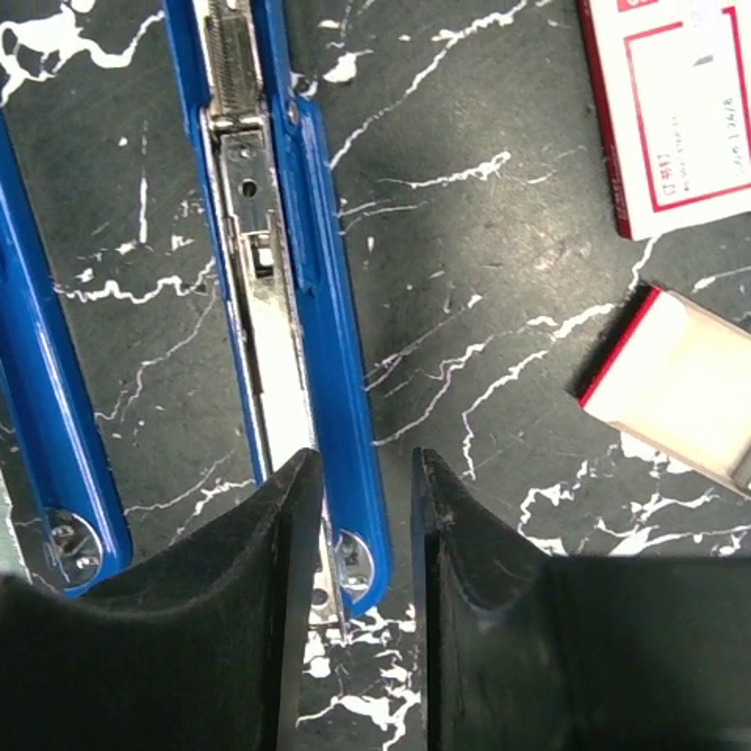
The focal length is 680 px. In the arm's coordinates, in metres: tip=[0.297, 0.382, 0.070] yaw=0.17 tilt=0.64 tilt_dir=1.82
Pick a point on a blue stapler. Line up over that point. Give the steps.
Blue stapler: pixel (252, 124)
Going straight down, the gripper lands at: (380, 401)
Offset right in the image ≈ -0.026 m
Offset up in the image ≈ 0.073 m
Image right, in the arm's axes = (cos(yaw), sin(yaw)) = (cos(0.17), sin(0.17)) = (0.986, 0.169)
Image up, in the arm's axes = (-sin(yaw), cos(yaw)) = (-0.169, 0.986)
Move = offset right × image right + offset up × image up = -0.026 × (0.986, 0.169) + 0.073 × (-0.169, 0.986) = (-0.038, 0.068) m
Target = tip + move = (0.297, 0.382) + (-0.038, 0.068) = (0.259, 0.450) m
Length of the move = √((-0.038)² + 0.068²) = 0.078 m
Already lined up (within 0.02 m)? 0.078 ≥ 0.02, so no
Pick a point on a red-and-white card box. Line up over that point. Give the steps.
Red-and-white card box: pixel (681, 50)
Going straight down, the gripper lands at: (380, 401)
Offset right in the image ≈ 0.074 m
Offset up in the image ≈ 0.091 m
Image right, in the arm's axes = (cos(yaw), sin(yaw)) = (cos(0.17), sin(0.17)) = (0.986, 0.169)
Image up, in the arm's axes = (-sin(yaw), cos(yaw)) = (-0.169, 0.986)
Move = offset right × image right + offset up × image up = 0.074 × (0.986, 0.169) + 0.091 × (-0.169, 0.986) = (0.058, 0.102) m
Target = tip + move = (0.297, 0.382) + (0.058, 0.102) = (0.355, 0.484) m
Length of the move = √(0.058² + 0.102²) = 0.117 m
Already lined up (within 0.02 m)? 0.117 ≥ 0.02, so no
